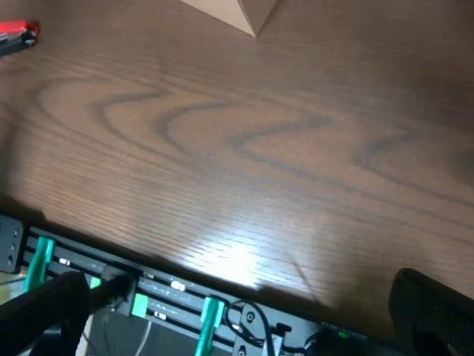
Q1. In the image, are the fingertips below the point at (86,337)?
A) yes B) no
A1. B)

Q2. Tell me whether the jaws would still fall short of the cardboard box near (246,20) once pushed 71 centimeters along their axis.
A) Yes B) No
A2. B)

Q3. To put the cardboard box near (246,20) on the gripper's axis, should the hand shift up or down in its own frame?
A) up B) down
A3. A)

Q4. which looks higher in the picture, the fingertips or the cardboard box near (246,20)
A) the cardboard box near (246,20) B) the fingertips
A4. A)

